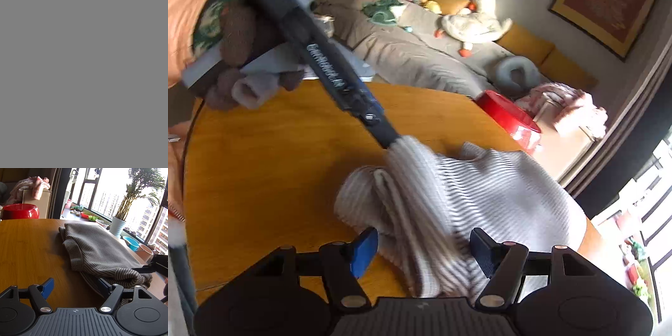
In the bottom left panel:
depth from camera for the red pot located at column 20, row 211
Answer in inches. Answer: 16.2 inches
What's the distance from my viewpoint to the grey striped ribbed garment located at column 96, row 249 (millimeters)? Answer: 253 millimeters
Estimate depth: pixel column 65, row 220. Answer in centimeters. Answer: 49.8 centimeters
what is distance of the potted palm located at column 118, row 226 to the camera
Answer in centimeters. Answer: 185.6 centimeters
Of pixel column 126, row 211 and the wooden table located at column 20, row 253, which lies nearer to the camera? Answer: The wooden table located at column 20, row 253
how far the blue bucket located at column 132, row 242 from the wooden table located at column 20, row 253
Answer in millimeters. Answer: 1919 millimeters
